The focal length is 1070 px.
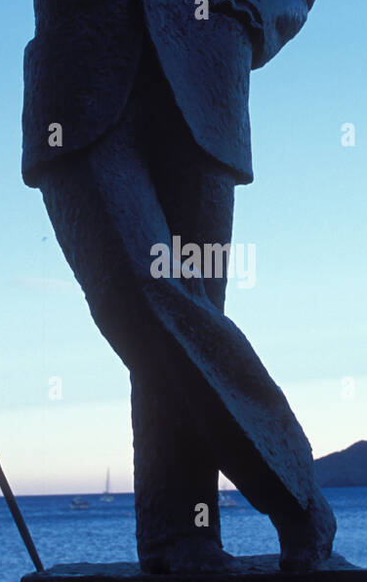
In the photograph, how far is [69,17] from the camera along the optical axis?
128 inches

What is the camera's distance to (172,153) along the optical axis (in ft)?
10.8

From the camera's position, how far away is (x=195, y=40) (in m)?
3.28

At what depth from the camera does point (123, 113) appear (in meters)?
3.19

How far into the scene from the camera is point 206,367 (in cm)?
302

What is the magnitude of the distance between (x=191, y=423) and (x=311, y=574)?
0.56 meters

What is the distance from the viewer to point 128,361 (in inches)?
126

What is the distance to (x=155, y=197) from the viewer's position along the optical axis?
3.26 metres

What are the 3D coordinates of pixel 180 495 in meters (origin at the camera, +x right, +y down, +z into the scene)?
(-0.01, 0.62, 3.22)

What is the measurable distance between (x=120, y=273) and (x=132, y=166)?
14.6 inches

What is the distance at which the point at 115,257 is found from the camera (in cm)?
303

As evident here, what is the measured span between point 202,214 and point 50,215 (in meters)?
0.47

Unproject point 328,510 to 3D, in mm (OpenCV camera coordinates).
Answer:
(422, 639, 3106)

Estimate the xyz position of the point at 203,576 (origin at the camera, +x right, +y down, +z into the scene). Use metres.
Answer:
(0.05, 0.78, 2.91)

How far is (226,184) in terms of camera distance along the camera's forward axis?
3373 mm

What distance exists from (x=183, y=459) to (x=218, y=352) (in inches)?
15.0

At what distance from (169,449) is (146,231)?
0.67 meters

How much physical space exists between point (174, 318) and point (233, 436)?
371 mm

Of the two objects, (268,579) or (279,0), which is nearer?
(268,579)
